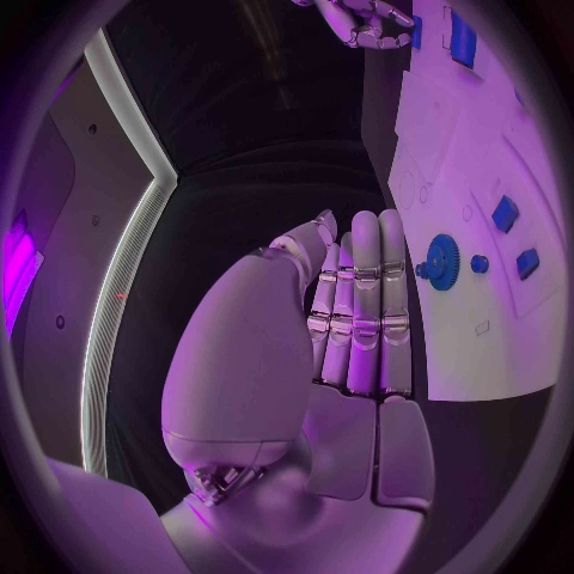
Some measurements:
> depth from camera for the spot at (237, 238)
72.1 cm
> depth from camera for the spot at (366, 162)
67.2 cm
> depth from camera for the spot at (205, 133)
103.1 cm
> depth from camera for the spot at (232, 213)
80.5 cm
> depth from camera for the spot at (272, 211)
71.8 cm
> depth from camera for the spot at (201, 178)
114.8 cm
